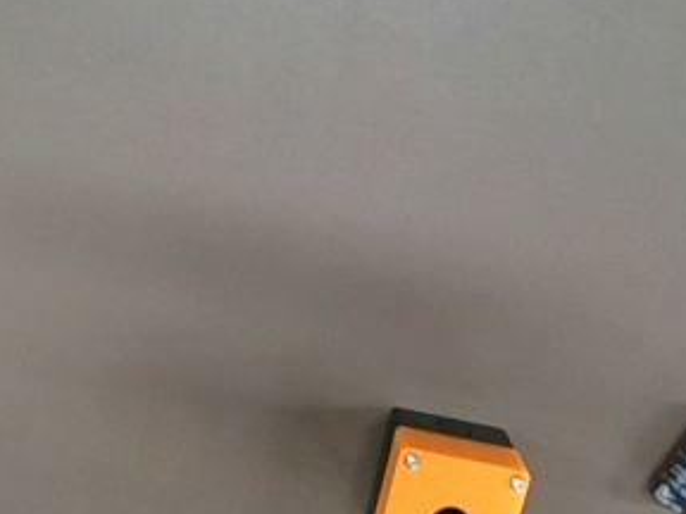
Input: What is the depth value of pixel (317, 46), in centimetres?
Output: 50cm.
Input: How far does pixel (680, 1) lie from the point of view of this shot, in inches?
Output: 20in.
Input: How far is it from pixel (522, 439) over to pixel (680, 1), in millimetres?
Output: 260mm.
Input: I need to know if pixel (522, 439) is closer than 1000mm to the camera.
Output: Yes.
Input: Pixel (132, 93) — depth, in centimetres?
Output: 51cm.
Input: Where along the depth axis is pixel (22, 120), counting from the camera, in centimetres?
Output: 51cm.
